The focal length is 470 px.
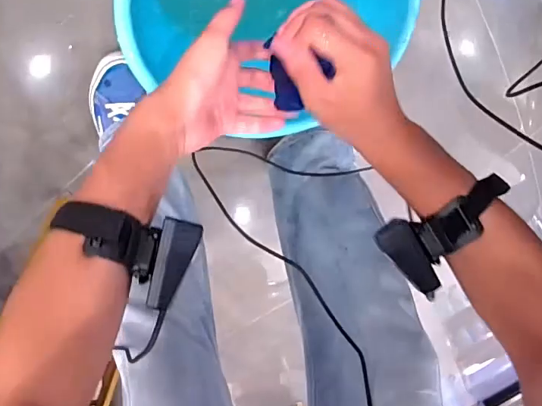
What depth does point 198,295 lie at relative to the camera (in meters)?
0.61

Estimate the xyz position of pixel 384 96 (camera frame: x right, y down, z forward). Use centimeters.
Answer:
(8.9, -8.1, 35.0)

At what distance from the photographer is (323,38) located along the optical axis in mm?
326

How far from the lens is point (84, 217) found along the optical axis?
30.3 centimetres

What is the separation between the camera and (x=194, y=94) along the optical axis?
354 mm

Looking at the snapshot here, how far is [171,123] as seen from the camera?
348 millimetres

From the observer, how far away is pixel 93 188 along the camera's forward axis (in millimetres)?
313

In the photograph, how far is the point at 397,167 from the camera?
0.37m

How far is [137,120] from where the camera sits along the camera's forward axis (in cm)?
33.1

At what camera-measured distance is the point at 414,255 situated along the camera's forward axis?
38.4 cm

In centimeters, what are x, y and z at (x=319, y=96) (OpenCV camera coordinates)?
(3.8, -8.0, 35.0)

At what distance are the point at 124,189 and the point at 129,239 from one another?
0.118ft

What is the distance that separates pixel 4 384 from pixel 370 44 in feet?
1.14

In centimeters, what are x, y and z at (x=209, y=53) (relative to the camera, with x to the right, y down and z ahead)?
(-4.6, -11.8, 35.2)

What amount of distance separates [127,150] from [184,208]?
1.331 ft
